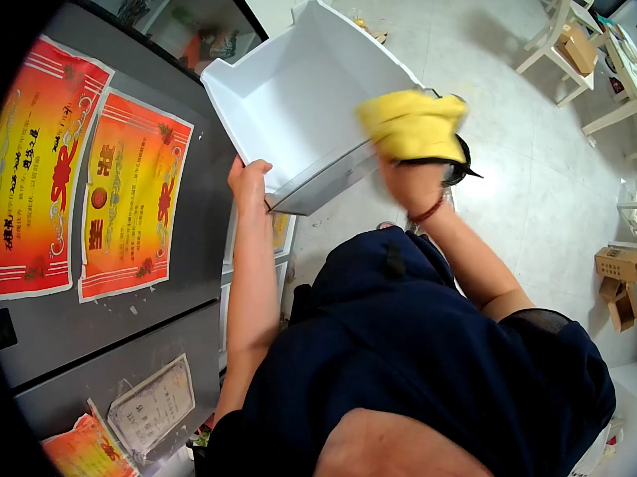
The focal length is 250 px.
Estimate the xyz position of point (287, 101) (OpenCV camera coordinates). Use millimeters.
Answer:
(-86, -334, 534)

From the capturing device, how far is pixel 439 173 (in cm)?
28.7

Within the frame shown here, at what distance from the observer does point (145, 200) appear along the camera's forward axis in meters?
0.324

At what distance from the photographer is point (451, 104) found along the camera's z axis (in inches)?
10.93

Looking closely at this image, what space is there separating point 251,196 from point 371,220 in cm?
131.1

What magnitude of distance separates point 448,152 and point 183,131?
43.0 centimetres

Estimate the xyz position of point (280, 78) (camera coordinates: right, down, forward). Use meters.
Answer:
(-0.108, -0.397, 0.515)

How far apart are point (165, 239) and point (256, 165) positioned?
0.221 metres

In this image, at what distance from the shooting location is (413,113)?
0.253 metres

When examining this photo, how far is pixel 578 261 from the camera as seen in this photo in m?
0.989

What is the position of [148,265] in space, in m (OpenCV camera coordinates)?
(-0.301, 0.045, 0.352)

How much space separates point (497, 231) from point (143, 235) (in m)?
1.609

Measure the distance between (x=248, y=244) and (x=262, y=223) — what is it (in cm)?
3.6

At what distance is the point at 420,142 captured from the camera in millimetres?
252

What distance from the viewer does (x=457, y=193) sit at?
3.953 ft

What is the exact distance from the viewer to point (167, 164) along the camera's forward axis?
349 mm

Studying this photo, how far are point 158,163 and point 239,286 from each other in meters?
0.245

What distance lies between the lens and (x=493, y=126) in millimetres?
1168
